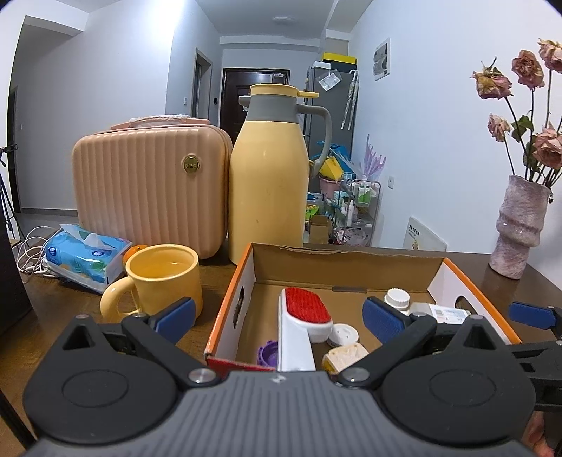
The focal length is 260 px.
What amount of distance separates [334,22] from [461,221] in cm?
308.8

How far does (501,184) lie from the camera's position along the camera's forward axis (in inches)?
27.67

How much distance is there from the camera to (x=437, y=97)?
1.090 metres

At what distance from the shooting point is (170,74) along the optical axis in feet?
7.017

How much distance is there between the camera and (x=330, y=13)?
238.2 centimetres

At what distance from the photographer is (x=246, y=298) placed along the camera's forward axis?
0.344 m

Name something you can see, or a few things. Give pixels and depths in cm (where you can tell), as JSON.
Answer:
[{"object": "white round cap", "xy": [345, 338], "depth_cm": 29.0}, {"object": "yellow mug", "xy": [163, 278]}, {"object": "cream small box", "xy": [346, 355], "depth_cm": 23.6}, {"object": "peach case", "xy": [151, 186], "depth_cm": 38.9}, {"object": "purple cap", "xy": [267, 352], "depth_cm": 25.9}, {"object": "tissue pack", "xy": [88, 255], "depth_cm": 31.6}]

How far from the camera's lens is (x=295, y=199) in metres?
0.432

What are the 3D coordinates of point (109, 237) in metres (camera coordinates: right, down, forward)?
(-0.286, 0.004, 0.376)

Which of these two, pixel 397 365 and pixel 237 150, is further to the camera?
pixel 237 150

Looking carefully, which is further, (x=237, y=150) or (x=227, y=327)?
(x=237, y=150)

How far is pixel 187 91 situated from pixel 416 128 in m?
2.641

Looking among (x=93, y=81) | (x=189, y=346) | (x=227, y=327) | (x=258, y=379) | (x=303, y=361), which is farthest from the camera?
(x=93, y=81)

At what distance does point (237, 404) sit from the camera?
49 millimetres

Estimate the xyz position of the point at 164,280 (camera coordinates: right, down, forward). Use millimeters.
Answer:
(-126, 50, 267)

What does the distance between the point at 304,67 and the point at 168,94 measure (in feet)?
8.803

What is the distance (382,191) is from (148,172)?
1.861m

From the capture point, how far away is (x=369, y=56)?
2.079 meters
